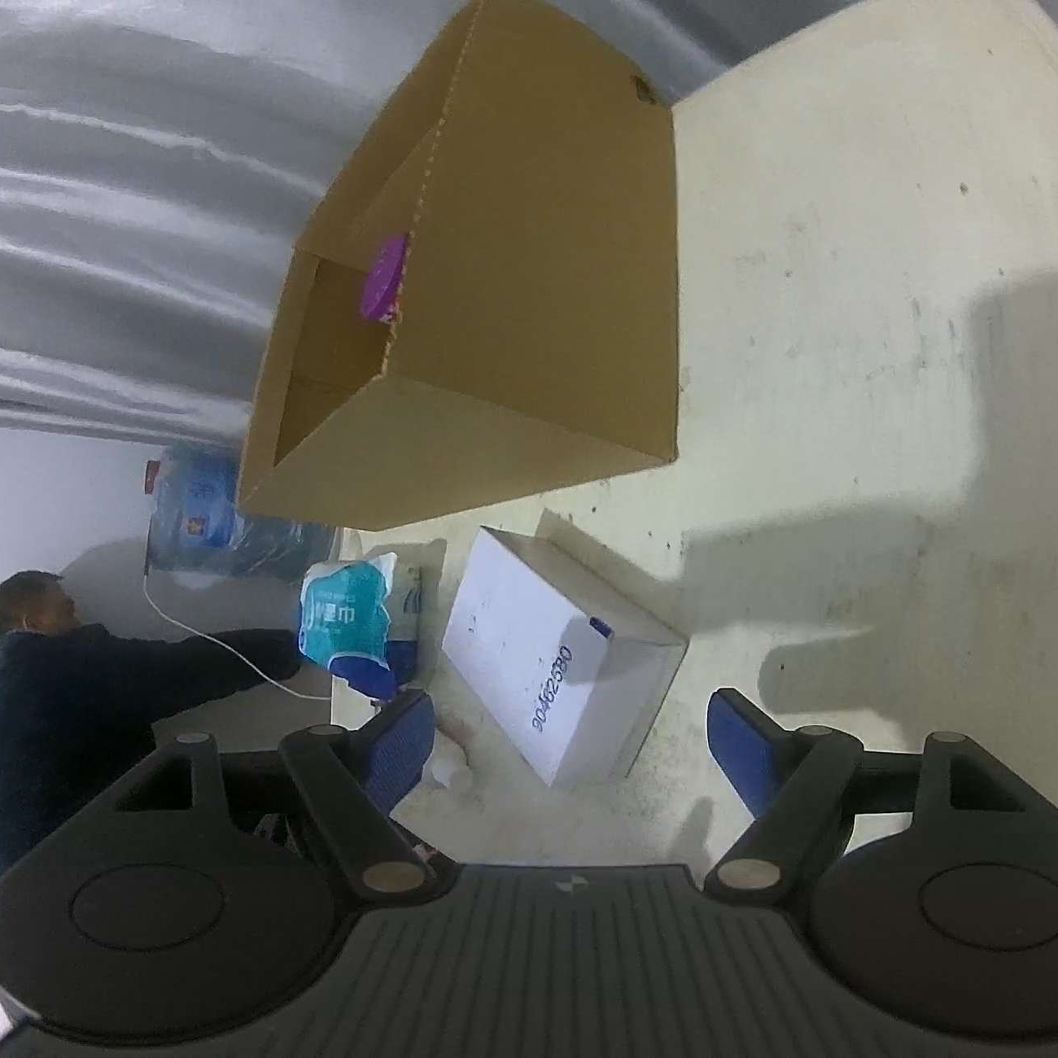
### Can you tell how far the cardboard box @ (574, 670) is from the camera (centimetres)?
Around 20 cm.

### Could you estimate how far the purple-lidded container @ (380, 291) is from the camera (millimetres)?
Somewhere near 362 mm.

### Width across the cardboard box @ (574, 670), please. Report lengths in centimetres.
Roughly 7 cm.

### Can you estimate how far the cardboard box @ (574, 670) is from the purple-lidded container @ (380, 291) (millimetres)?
299 mm or so.

